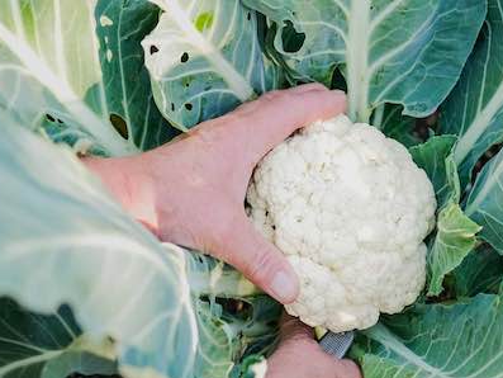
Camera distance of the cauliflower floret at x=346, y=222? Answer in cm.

101.1 centimeters

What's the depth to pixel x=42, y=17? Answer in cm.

95.7 centimeters

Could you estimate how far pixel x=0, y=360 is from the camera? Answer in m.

0.943 meters

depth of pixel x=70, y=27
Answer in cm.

97.1 centimeters

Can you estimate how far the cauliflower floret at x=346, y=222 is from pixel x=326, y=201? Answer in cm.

2.2 centimeters

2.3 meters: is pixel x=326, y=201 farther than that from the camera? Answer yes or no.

No

